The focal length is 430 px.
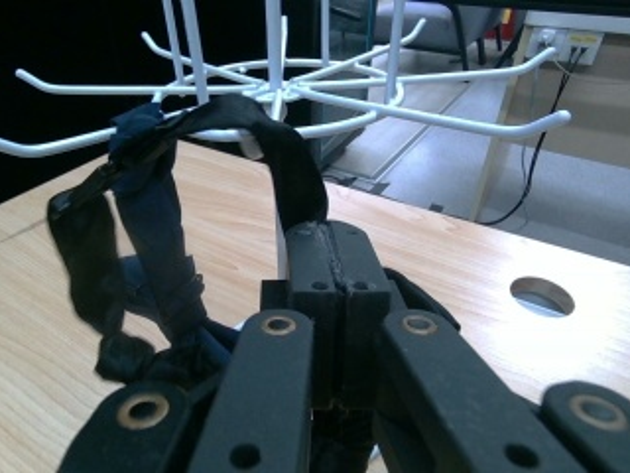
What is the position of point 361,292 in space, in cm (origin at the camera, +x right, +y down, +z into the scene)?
(0.9, 1.1, 8.2)

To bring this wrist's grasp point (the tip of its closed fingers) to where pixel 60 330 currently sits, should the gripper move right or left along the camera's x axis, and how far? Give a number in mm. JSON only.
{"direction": "left", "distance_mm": 203}

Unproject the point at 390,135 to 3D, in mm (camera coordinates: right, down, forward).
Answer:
(391, -529, 2258)

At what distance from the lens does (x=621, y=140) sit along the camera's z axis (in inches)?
49.82

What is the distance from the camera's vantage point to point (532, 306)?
1.200 feet

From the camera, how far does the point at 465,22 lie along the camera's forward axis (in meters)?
2.94

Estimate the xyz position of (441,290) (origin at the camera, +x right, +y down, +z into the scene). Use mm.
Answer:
(109, 47, 376)

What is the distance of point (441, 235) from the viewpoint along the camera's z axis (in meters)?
0.44

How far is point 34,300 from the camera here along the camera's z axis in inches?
13.73

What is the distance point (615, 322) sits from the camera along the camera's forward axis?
35.6 cm

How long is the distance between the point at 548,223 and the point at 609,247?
0.20 metres

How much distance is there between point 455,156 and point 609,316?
5.965 feet

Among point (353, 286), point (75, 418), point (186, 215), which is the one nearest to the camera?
point (353, 286)

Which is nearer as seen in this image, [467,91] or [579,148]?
[579,148]

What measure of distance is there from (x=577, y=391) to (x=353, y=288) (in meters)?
0.04

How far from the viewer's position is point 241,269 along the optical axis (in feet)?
1.28

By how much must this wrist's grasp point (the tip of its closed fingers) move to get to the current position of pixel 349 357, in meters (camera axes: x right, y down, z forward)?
(0.005, 0.017, -0.029)

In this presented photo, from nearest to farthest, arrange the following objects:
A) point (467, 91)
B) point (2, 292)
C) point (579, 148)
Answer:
point (2, 292) < point (579, 148) < point (467, 91)

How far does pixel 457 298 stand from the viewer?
0.37 meters

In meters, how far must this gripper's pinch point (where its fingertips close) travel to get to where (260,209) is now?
0.36

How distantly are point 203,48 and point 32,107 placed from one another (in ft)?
1.80

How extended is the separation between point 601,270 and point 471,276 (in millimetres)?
123

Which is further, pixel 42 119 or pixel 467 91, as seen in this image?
pixel 467 91

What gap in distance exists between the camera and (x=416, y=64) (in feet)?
11.05

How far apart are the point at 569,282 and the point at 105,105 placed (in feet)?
4.23

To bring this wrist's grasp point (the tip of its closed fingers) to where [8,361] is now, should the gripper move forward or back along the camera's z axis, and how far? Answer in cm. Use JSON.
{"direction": "forward", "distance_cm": 18.7}

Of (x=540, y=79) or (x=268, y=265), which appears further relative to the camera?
(x=540, y=79)
